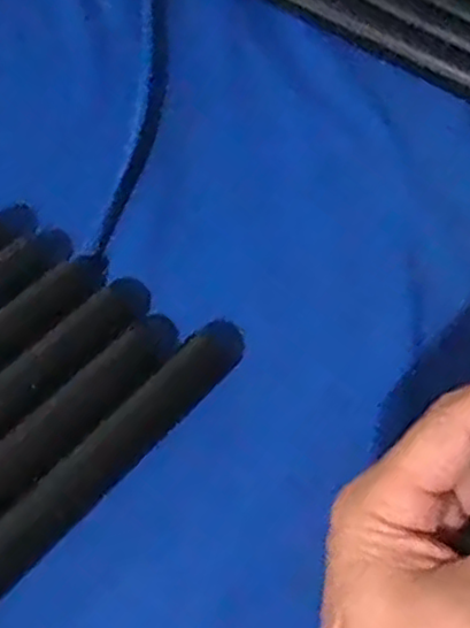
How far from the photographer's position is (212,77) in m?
0.48

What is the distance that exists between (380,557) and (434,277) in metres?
0.21

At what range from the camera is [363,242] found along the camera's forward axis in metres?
0.42

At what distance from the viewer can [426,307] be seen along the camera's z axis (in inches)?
15.61

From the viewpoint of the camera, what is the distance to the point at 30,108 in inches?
18.56

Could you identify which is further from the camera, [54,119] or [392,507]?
[54,119]

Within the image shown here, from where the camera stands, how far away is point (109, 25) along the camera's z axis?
50.1 cm

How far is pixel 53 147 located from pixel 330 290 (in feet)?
0.63

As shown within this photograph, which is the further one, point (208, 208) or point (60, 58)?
point (60, 58)

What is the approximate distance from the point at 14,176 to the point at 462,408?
307 millimetres

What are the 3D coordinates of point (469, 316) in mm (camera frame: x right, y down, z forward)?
(117, 1, 395)

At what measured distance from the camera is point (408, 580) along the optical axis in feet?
0.75

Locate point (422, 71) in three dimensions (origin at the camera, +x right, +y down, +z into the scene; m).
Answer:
(0.116, -0.151, 0.485)

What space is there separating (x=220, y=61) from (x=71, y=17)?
0.11 metres

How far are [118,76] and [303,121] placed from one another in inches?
4.74

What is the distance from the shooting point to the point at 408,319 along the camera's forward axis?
15.36 inches

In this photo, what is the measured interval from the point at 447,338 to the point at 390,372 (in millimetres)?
38

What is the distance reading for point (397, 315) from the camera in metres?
0.39

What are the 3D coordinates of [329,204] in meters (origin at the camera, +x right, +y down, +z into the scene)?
(0.053, -0.062, 0.438)

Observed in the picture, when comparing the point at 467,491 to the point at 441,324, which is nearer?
the point at 467,491

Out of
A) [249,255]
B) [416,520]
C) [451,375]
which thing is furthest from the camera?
[249,255]

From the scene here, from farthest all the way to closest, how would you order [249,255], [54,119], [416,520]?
[54,119] > [249,255] > [416,520]

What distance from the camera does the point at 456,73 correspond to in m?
0.48
